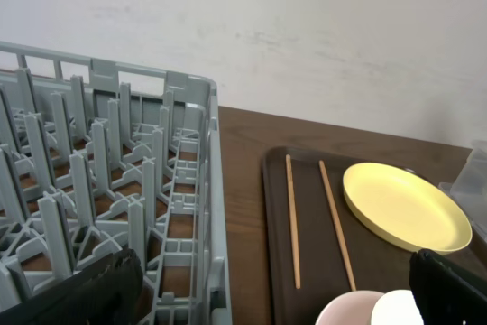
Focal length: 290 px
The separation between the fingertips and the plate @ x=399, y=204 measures 39 cm.
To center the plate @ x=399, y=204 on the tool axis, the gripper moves 19 cm to the right and 17 cm down.
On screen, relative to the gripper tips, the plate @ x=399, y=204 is higher.
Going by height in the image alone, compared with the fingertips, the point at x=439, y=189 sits higher.
